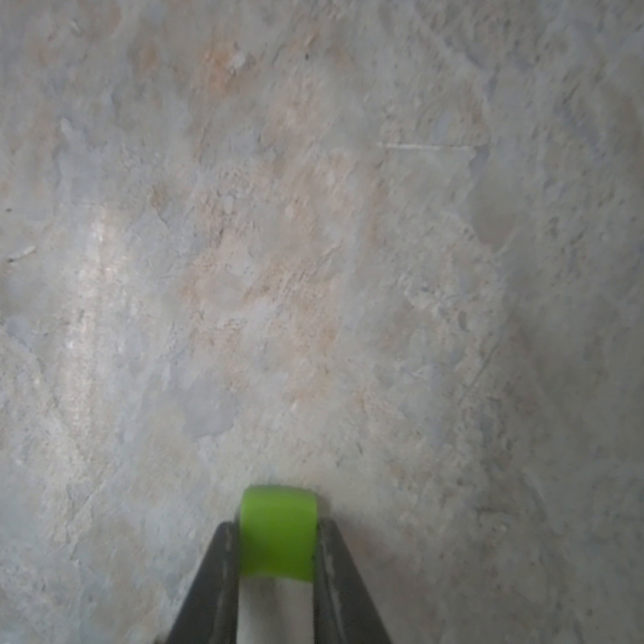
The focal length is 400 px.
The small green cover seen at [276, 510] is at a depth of 4 inches.
